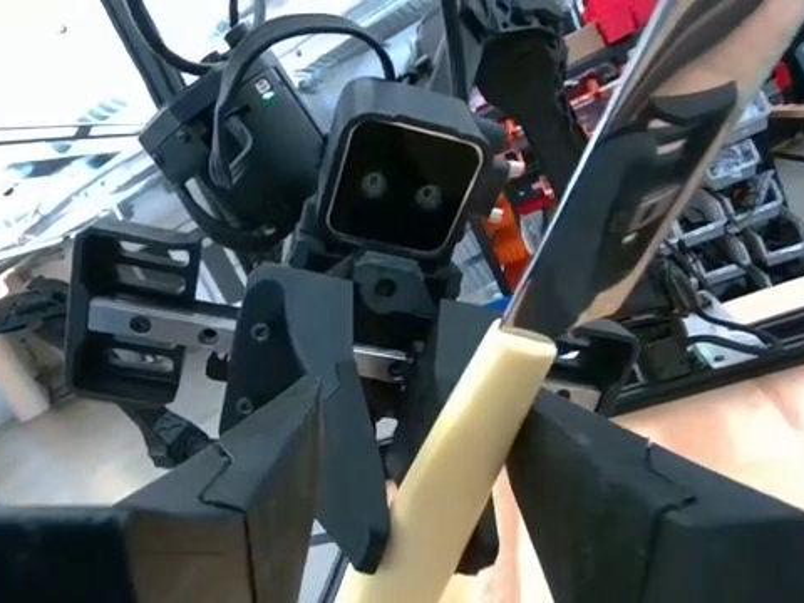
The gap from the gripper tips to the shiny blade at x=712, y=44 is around 74 millimeters.
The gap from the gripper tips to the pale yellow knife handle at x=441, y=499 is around 21 millimeters.
